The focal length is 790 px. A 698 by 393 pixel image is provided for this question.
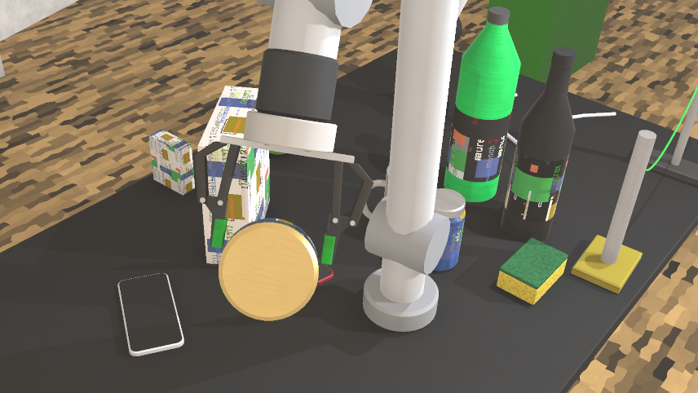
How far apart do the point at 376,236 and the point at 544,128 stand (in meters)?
0.30

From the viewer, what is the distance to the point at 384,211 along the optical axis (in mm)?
981

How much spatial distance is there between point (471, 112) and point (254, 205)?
35.9 cm

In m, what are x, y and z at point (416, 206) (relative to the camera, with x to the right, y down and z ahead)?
(0.080, 0.012, 0.936)

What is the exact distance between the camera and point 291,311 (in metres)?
0.67

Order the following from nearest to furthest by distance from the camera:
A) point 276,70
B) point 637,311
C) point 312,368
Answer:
point 276,70
point 312,368
point 637,311

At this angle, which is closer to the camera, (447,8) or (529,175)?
(447,8)

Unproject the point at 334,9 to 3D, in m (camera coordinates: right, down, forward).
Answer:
(-0.011, -0.148, 0.620)

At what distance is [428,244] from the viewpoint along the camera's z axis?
95.1 centimetres

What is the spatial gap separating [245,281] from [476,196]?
0.68m

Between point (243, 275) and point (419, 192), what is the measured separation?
1.050 ft

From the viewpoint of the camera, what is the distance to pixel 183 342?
3.281ft

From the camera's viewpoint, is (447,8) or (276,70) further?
(447,8)

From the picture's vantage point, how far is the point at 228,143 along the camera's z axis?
26.04 inches

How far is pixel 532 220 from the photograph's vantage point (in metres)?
1.18

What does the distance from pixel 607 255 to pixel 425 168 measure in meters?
0.39

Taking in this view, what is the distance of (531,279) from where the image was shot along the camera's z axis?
1.08 metres

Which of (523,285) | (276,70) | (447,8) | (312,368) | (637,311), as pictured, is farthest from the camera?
(637,311)

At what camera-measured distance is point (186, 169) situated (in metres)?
1.24

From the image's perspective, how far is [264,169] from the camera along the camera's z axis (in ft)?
3.86

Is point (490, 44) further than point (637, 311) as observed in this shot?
No

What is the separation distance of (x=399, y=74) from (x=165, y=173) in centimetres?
55.2

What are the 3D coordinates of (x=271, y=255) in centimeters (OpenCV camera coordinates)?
(-6.5, 5.0, 66.1)
